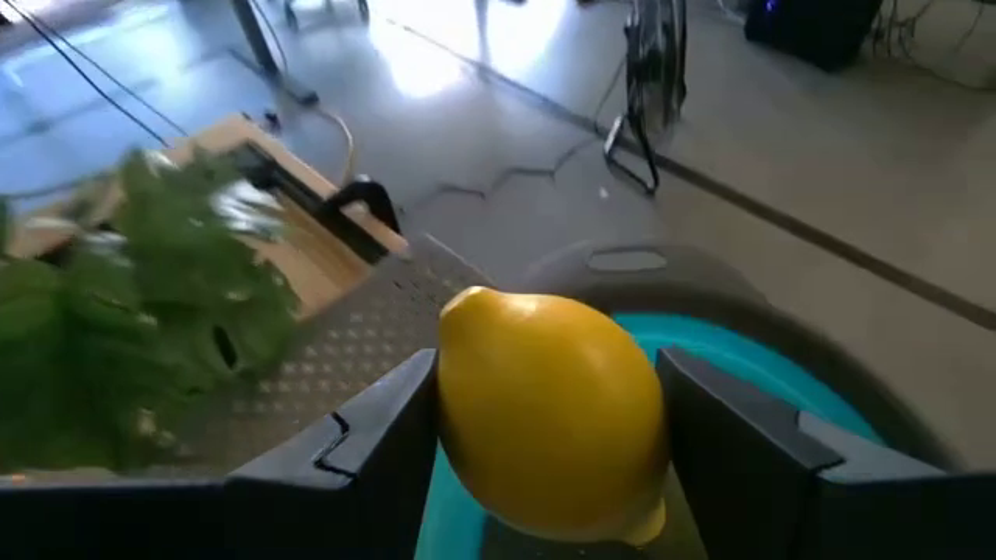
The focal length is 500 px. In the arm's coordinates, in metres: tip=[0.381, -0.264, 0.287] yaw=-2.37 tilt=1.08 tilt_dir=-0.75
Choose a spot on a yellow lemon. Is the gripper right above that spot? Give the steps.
Yellow lemon: at (543, 413)
Going straight down, the gripper lands at: (557, 366)
Error right in the image ≈ -0.003 m
Error up in the image ≈ -0.021 m
Image right, in the arm's axes = (cos(yaw), sin(yaw)) = (cos(-2.37), sin(-2.37)) = (-0.717, -0.697)
Image up, in the arm's axes = (-sin(yaw), cos(yaw)) = (0.697, -0.717)
Move = error right · image right + error up · image up = -0.003 · (-0.717, -0.697) + (-0.021) · (0.697, -0.717) = (-0.012, 0.017) m
Goal = tip + move = (0.381, -0.264) + (-0.012, 0.017) = (0.369, -0.247) m
Distance to move = √((-0.012)² + 0.017²) = 0.021 m
Lined up (within 0.02 m)? 0.021 ≥ 0.02, so no
